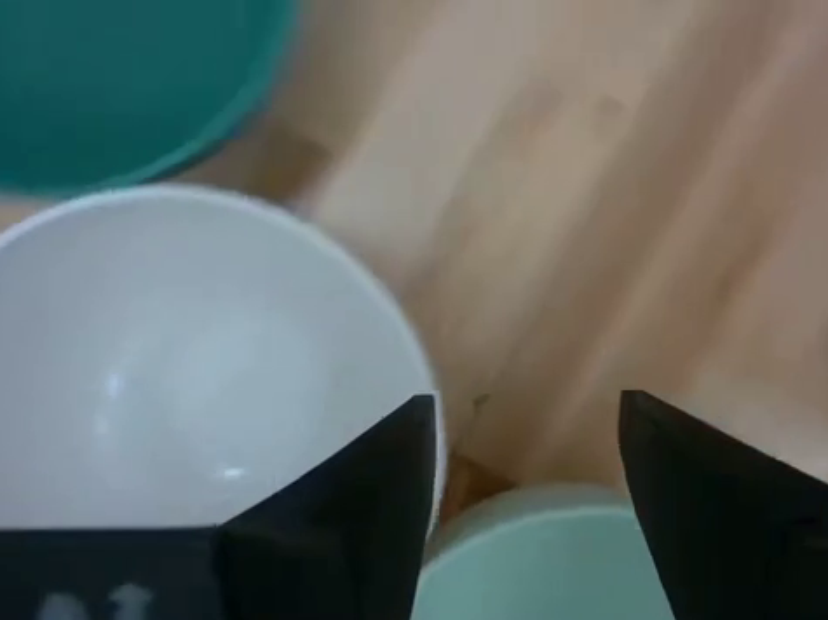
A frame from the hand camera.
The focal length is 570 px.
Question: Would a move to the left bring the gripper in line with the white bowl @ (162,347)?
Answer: Yes

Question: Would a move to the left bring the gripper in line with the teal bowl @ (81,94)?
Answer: Yes

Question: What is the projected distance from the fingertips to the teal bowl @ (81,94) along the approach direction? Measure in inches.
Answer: 4.4 inches

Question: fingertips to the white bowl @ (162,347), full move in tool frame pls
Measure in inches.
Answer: Left 4.9 inches, down 1.0 inches, forward 3.7 inches

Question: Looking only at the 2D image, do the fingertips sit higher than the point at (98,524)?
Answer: Yes

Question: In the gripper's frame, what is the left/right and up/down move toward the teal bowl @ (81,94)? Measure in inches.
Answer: Left 5.8 inches, up 2.5 inches

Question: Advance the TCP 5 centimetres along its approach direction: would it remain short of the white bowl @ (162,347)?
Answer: Yes

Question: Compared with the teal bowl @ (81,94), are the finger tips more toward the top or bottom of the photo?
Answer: Bottom

